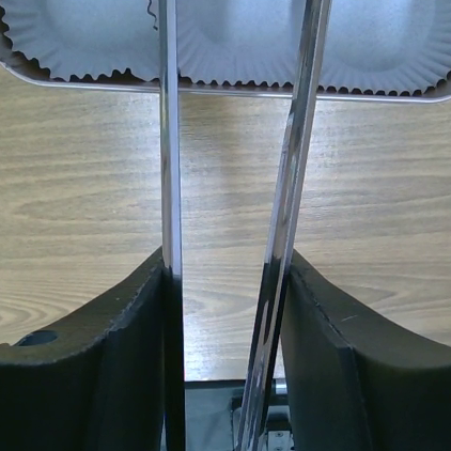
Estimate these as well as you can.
(1) fingers to the tin at (231, 91) how far
A) 0.200 m
B) 0.097 m
Solution: B) 0.097 m
